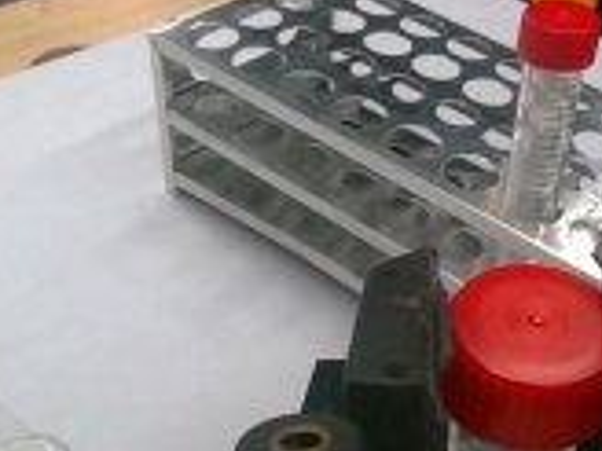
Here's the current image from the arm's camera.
red cap (x, y) = column 534, row 353
est. distance the point at column 247, row 372 to the point at column 401, row 53 (cm) = 13.4
